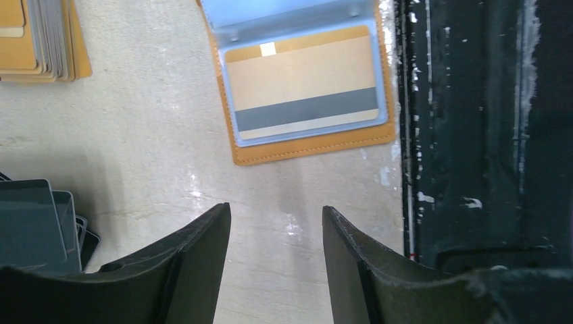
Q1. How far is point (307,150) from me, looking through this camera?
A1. Roughly 18.6 cm

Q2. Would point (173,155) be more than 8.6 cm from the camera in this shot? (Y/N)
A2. Y

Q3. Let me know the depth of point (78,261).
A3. Roughly 17.9 cm

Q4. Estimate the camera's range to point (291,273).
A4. Roughly 20.7 cm

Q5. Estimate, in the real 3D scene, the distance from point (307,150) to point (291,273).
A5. Roughly 9.0 cm

